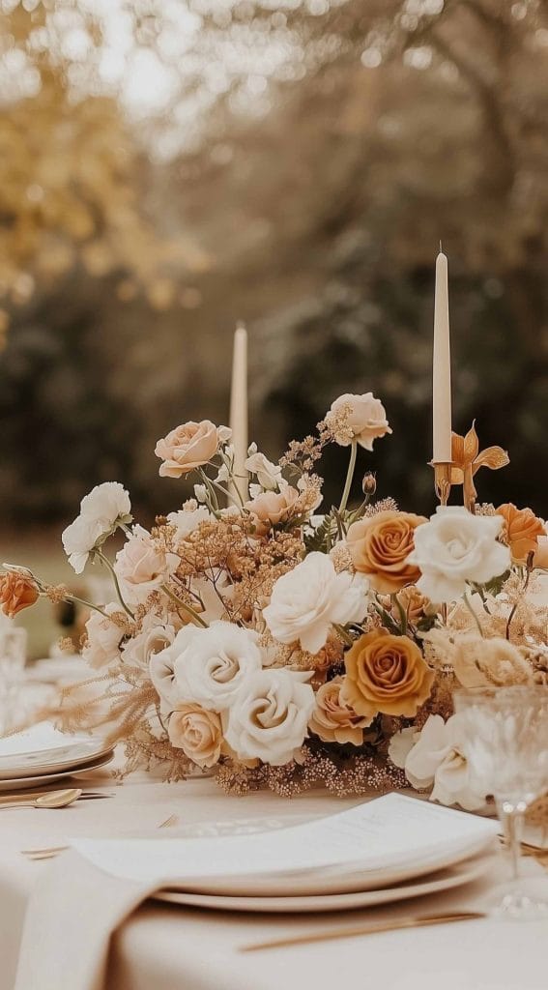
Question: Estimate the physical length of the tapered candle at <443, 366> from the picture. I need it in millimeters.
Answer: Around 209 mm long.

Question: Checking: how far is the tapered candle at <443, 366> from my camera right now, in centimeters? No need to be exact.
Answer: I'd estimate 154 cm.

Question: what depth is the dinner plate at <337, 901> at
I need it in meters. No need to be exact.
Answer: 1.15 m.

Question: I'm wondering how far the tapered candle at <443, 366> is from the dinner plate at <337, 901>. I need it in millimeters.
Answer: The distance is about 585 mm.

